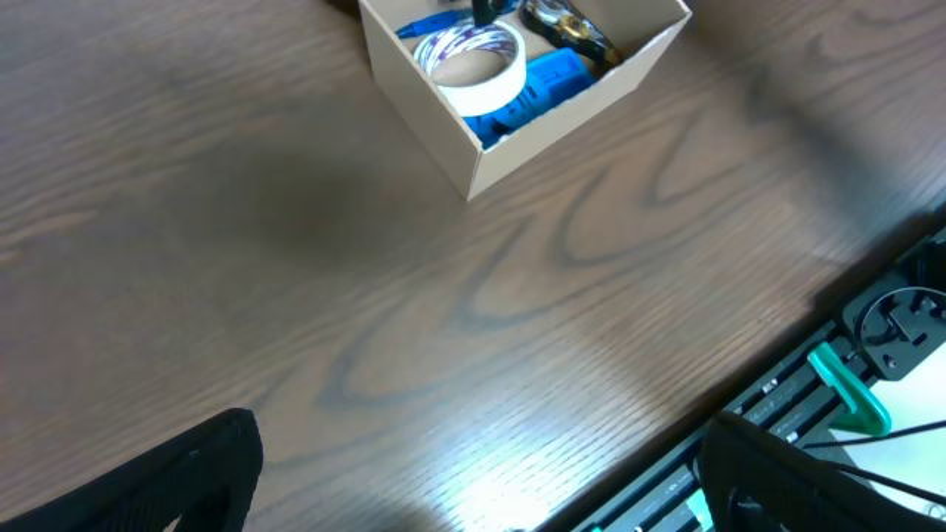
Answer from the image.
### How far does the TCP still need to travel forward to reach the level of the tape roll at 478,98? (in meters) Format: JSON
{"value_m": 0.310}

